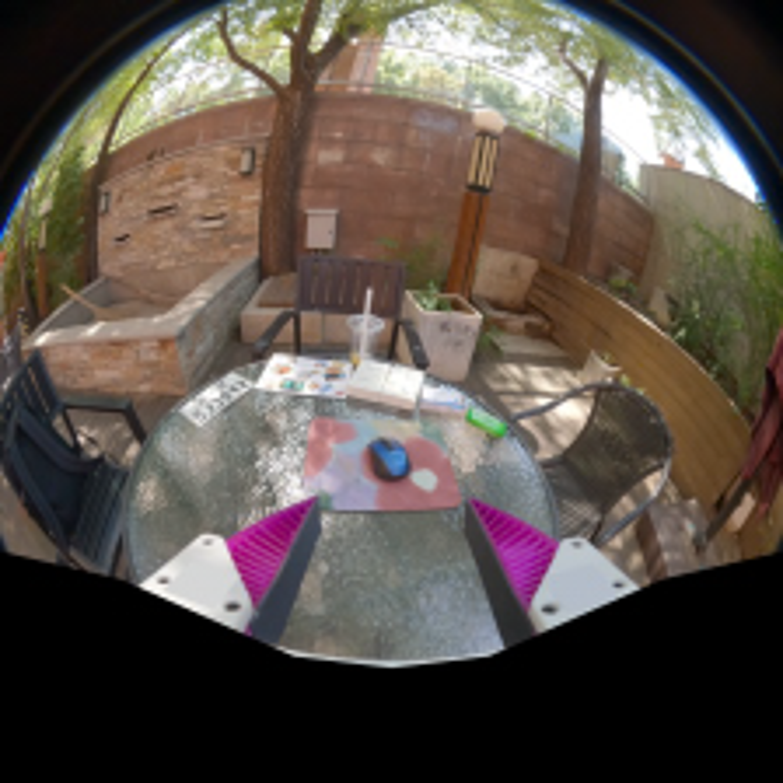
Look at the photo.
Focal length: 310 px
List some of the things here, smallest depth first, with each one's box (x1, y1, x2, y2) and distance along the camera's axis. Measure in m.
- blue computer mouse: [367, 437, 409, 482]; 0.483 m
- floral mouse pad: [304, 416, 461, 510]; 0.491 m
- green plastic object: [465, 405, 507, 437]; 0.626 m
- open book: [346, 360, 426, 409]; 0.674 m
- clear plastic cup: [346, 315, 385, 367]; 0.702 m
- black metal chair: [510, 385, 675, 549]; 0.834 m
- black metal chair: [252, 255, 430, 371]; 1.255 m
- white planter box: [398, 290, 482, 381]; 1.932 m
- wooden lamp post: [444, 108, 507, 297]; 2.050 m
- white planter box: [580, 350, 622, 385]; 2.235 m

